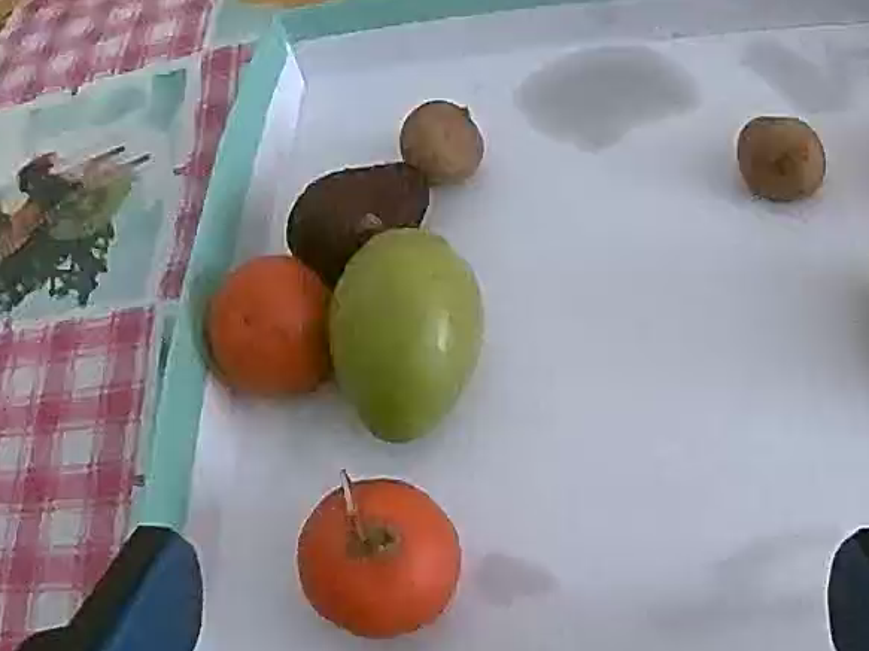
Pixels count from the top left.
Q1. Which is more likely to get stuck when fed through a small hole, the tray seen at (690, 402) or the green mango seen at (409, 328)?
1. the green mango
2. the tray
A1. 2

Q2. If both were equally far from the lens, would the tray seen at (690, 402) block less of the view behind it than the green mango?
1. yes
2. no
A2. 2

